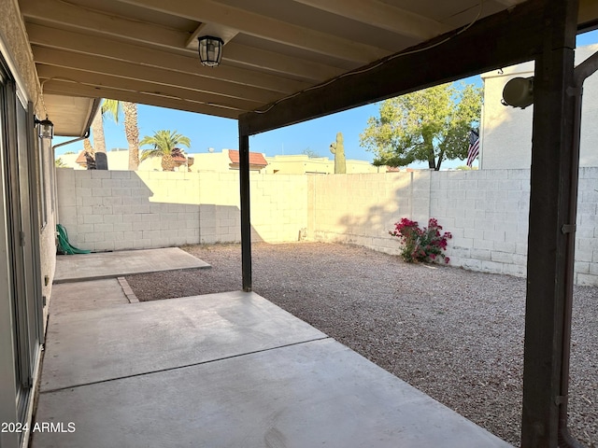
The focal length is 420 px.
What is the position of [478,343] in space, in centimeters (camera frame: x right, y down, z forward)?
(175, 117, 408)

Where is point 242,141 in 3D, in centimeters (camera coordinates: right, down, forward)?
(-74, -108, 547)

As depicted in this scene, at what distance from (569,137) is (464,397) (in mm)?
1967

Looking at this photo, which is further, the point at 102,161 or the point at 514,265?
the point at 102,161

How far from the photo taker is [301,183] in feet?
40.4

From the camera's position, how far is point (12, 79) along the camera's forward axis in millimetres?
2477

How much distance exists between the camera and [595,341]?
412 centimetres

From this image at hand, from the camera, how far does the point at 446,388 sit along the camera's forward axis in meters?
3.17

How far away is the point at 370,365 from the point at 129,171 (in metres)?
8.70

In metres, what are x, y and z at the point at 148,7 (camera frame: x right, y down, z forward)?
(-0.92, -1.31, 2.54)

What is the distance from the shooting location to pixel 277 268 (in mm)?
8164

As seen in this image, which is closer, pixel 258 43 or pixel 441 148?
pixel 258 43

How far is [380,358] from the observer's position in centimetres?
372

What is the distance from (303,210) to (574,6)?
1051cm

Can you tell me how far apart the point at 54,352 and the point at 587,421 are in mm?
4075

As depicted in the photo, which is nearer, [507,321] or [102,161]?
[507,321]

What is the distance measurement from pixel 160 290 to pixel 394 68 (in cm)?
459

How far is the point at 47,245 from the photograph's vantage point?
17.3 ft

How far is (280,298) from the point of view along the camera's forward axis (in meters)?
5.89

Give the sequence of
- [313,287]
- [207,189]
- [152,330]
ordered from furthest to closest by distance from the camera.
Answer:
[207,189] → [313,287] → [152,330]

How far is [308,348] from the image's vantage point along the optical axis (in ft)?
12.3

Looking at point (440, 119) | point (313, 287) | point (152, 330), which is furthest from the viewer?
point (440, 119)

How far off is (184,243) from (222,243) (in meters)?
1.03
